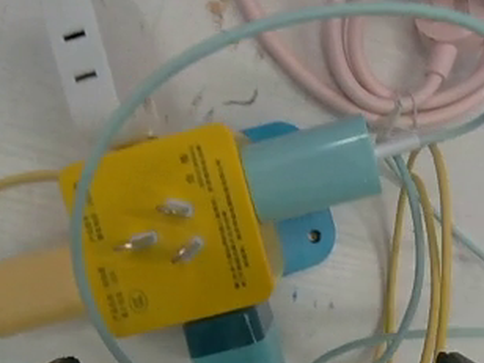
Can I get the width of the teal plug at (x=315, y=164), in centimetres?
~2.7 cm.
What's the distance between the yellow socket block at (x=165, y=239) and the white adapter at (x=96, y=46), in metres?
~0.063 m.
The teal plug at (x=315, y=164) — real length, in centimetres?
~4.3 cm.
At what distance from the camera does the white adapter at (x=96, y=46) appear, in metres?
~0.187 m.
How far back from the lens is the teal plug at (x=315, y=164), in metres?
~0.199 m.
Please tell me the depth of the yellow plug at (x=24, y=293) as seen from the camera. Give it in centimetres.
~21.1 cm.
